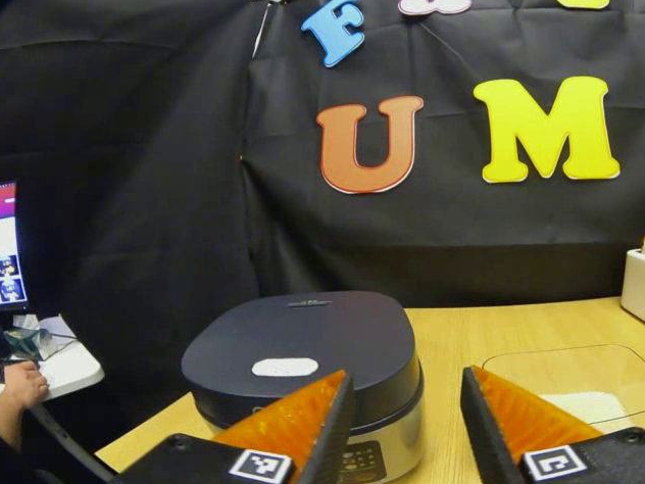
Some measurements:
<question>Quick sanity check: the spot at <392, 109> more than 30 cm out from the camera? Yes or no?</question>
<answer>yes</answer>
<question>whats closer to the camera the spot at <153, 356> or the spot at <540, 68>
Reply in plain English.</question>
<answer>Of the spot at <153, 356> and the spot at <540, 68>, nearest the camera position is the spot at <540, 68>.</answer>
<question>What's the camera depth reading for the spot at <315, 227>? Report lengths in centimetres. Reply in plain English.</question>
<answer>The spot at <315, 227> lies at roughly 84.1 cm from the camera.</answer>
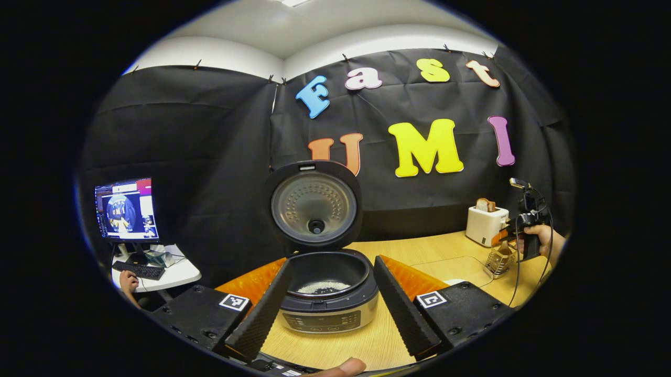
<question>Quick sanity check: the spot at <450, 206> more than 100 cm out from the camera? Yes or no?</question>
<answer>no</answer>
<question>whats closer to the camera the spot at <407, 191> or the spot at <248, 124>
Reply in plain English.</question>
<answer>Of the spot at <407, 191> and the spot at <248, 124>, nearest the camera position is the spot at <407, 191>.</answer>
<question>What's the camera depth reading for the spot at <364, 241>? Report lengths in centimetres. Reply in plain English.</question>
<answer>The spot at <364, 241> lies at roughly 75.8 cm from the camera.</answer>
